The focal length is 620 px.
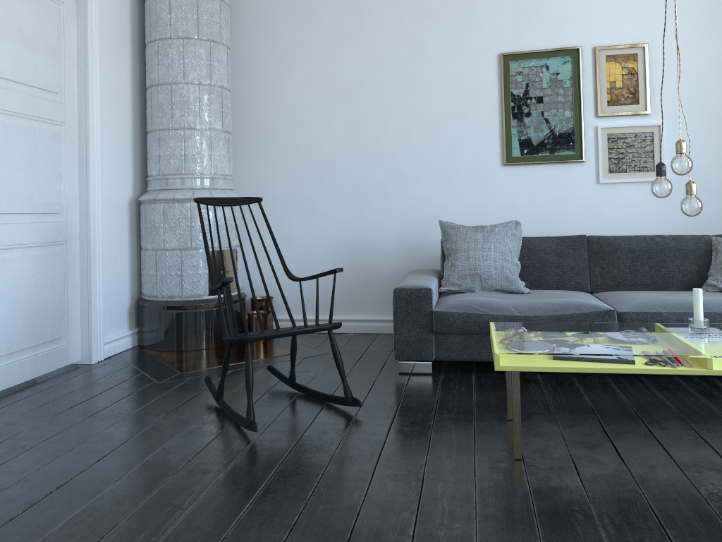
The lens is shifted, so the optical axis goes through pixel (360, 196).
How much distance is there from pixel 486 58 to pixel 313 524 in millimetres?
3514

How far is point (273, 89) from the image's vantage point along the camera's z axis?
4.81 metres

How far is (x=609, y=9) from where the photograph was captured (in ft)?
14.4

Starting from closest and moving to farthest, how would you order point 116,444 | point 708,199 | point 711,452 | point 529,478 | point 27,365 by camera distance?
point 529,478, point 711,452, point 116,444, point 27,365, point 708,199

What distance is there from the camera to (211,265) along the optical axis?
9.96 feet

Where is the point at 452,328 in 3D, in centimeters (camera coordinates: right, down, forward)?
(49, 71, 336)

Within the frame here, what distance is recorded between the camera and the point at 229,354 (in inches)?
114

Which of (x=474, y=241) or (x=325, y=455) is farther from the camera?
(x=474, y=241)

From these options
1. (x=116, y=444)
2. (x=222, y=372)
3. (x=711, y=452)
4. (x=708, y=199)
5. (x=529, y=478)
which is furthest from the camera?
(x=708, y=199)

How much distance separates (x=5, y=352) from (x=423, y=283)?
2262 mm

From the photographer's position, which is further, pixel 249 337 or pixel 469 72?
pixel 469 72

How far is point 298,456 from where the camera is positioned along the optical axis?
2315 mm

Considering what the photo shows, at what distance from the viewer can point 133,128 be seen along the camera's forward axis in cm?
445

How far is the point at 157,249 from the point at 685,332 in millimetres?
7765

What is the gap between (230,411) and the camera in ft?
9.10

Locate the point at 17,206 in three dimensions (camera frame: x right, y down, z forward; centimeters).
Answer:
(-186, 5, 337)

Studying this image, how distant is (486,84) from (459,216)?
981 mm

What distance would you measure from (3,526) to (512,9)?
13.6 ft

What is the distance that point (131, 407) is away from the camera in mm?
2960

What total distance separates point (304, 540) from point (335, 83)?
138 inches

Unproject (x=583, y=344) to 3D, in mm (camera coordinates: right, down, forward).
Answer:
(3305, 2184, 9224)

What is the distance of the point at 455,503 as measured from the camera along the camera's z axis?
191cm
